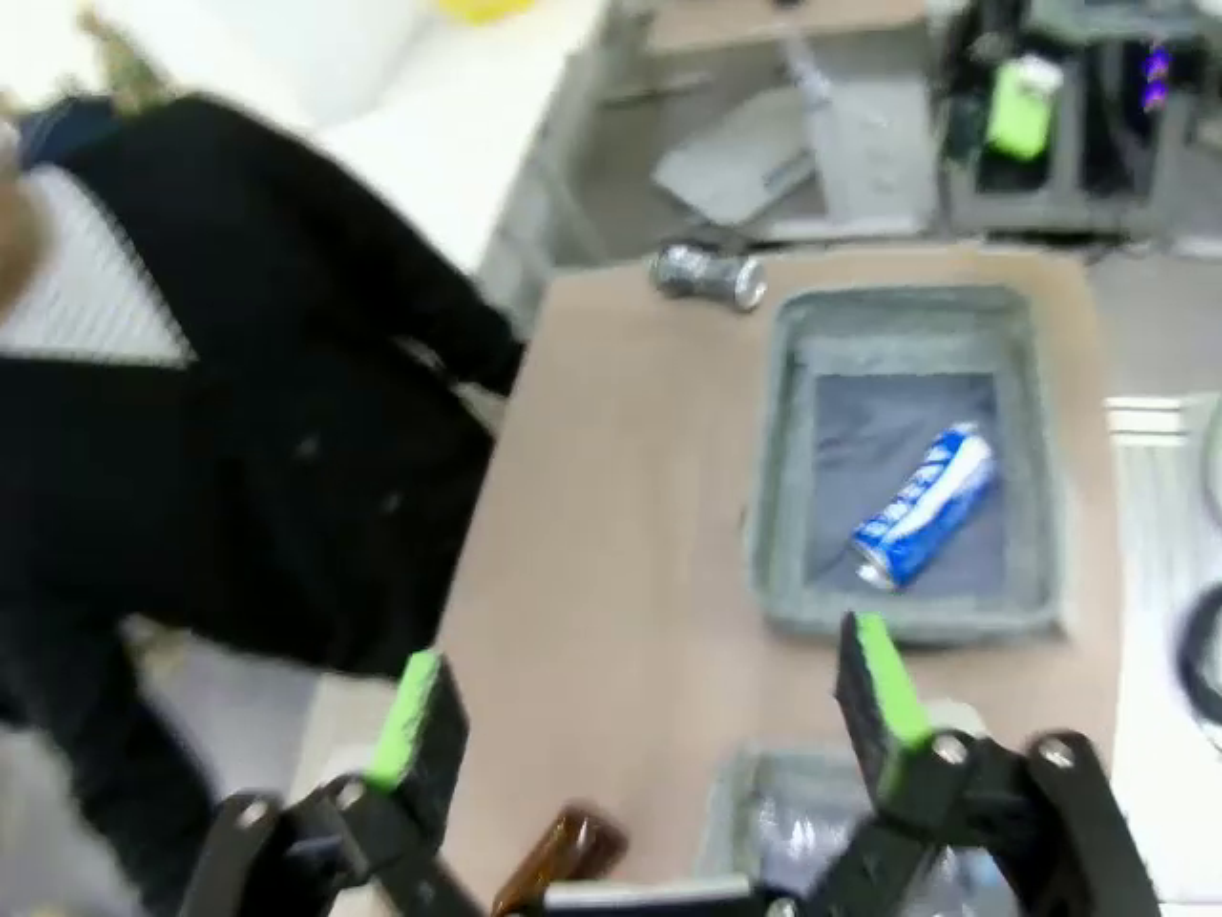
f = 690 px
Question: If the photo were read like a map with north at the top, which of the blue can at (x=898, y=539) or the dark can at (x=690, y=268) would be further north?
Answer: The dark can

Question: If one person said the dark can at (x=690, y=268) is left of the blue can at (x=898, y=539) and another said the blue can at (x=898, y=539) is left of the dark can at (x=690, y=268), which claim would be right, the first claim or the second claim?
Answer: The first claim

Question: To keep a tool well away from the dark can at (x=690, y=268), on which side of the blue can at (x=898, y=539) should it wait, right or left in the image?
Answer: Right

